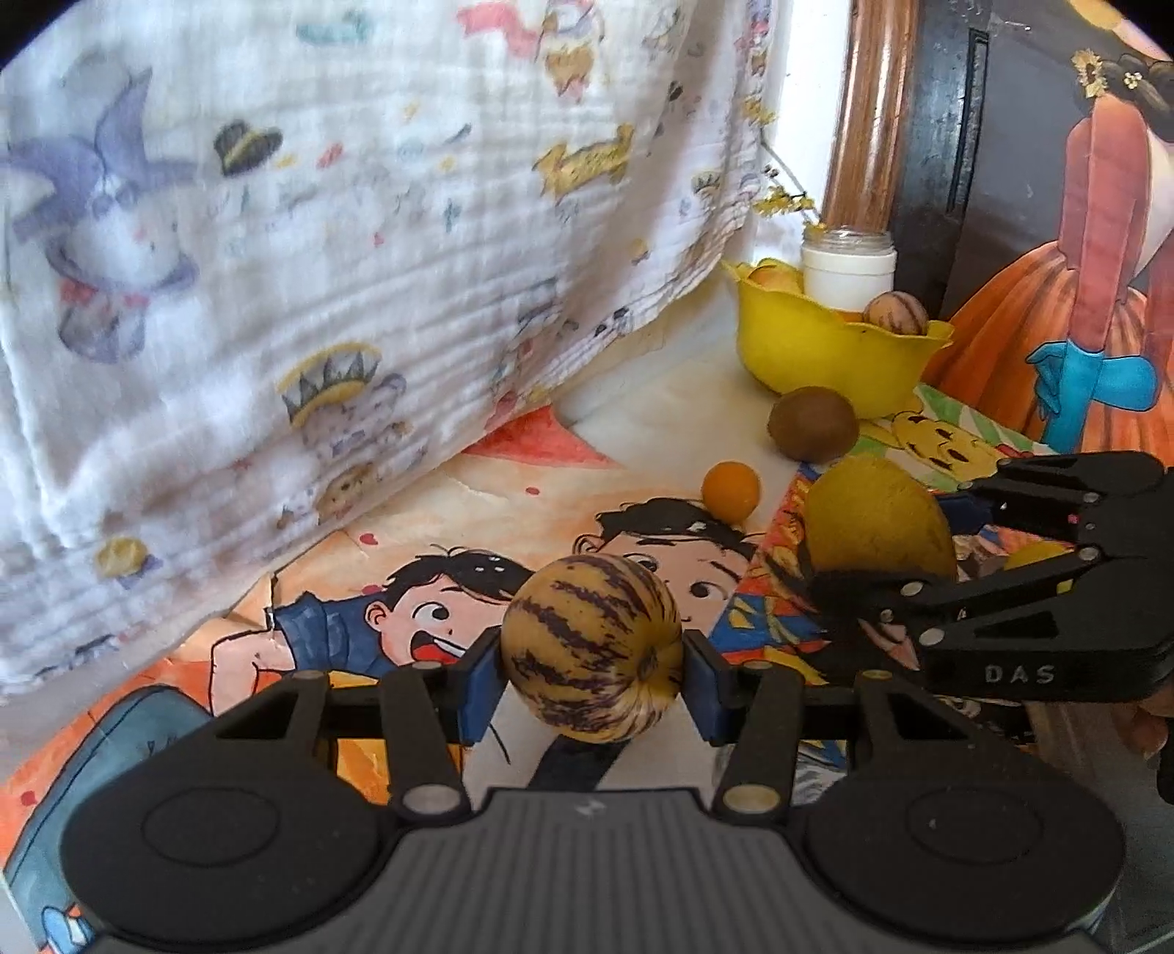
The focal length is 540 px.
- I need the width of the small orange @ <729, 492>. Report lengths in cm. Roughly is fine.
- 3 cm
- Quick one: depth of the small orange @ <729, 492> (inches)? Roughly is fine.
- 11 in
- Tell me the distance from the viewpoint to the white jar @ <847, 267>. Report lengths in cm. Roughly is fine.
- 36 cm
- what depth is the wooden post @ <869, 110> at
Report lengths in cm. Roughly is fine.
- 40 cm
